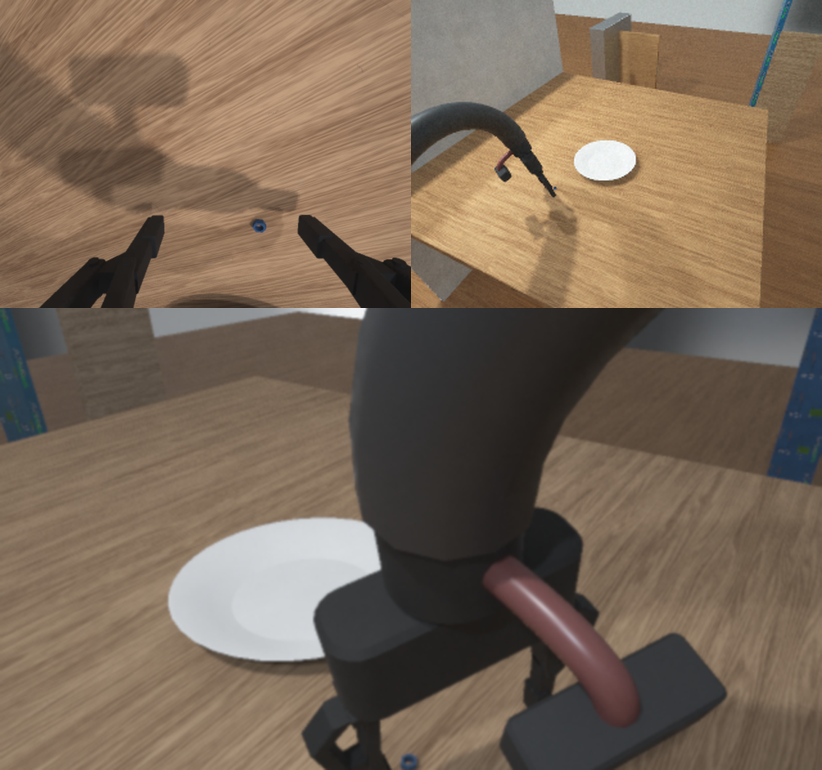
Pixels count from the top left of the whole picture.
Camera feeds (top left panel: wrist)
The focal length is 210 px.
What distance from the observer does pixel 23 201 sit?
23.0cm

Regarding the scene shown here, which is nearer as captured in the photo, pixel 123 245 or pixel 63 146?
pixel 63 146

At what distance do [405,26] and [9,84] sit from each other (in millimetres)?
271

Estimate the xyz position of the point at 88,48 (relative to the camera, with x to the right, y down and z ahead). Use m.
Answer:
(-0.082, -0.074, 0.145)

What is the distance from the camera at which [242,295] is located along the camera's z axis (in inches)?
8.64

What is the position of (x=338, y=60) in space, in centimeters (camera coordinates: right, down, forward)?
(7.5, -5.3, 12.1)

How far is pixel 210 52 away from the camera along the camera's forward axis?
13.2 centimetres

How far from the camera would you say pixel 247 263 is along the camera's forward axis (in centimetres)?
19.9

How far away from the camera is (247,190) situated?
0.167m

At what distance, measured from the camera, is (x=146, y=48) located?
0.452ft

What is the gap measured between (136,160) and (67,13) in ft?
0.367

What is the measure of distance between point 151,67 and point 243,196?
118mm

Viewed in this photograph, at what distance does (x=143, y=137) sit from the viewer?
16.6 cm

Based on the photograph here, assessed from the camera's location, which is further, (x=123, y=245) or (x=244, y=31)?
(x=123, y=245)

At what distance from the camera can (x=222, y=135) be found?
152mm

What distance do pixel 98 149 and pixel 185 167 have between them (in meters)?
0.079

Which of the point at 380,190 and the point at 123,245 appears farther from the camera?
the point at 123,245
